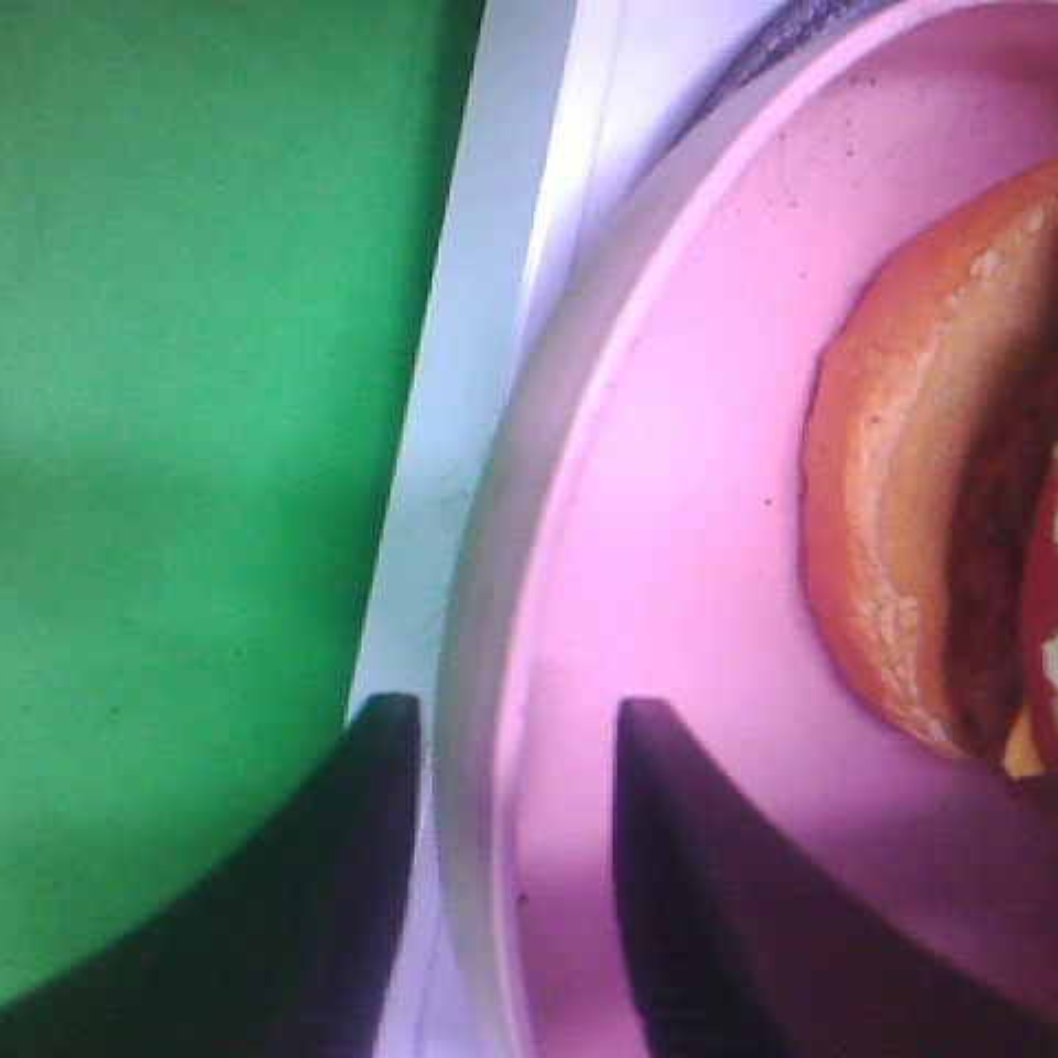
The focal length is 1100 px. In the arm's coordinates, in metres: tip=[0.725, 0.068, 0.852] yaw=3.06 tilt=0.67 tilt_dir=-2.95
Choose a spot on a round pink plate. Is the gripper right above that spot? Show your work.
Round pink plate: pixel (684, 510)
Where the gripper would land: (475, 743)
Gap right in the picture ≈ 0.062 m
Gap up in the picture ≈ 0.015 m
Picture right, in the arm's axes = (cos(yaw), sin(yaw)) = (cos(3.06), sin(3.06)) = (-0.997, 0.082)
Picture up, in the arm's axes = (-sin(yaw), cos(yaw)) = (-0.082, -0.997)
Move = gap right · picture right + gap up · picture up = 0.062 · (-0.997, 0.082) + 0.015 · (-0.082, -0.997) = (-0.063, -0.010) m
New position = tip + move = (0.725, 0.068) + (-0.063, -0.010) = (0.662, 0.058) m
Distance to move = √((-0.063)² + (-0.010)²) = 0.064 m
Lined up (within 0.02 m)? 0.064 ≥ 0.02, so no
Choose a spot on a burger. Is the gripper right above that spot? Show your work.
Burger: pixel (948, 510)
Where the gripper would land: (475, 743)
Gap right in the picture ≈ 0.096 m
Gap up in the picture ≈ 0.016 m
Picture right, in the arm's axes = (cos(yaw), sin(yaw)) = (cos(3.06), sin(3.06)) = (-0.997, 0.082)
Picture up, in the arm's axes = (-sin(yaw), cos(yaw)) = (-0.082, -0.997)
Move = gap right · picture right + gap up · picture up = 0.096 · (-0.997, 0.082) + 0.016 · (-0.082, -0.997) = (-0.097, -0.008) m
New position = tip + move = (0.725, 0.068) + (-0.097, -0.008) = (0.628, 0.060) m
Distance to move = √((-0.097)² + (-0.008)²) = 0.097 m
Lined up (within 0.02 m)? 0.097 ≥ 0.02, so no
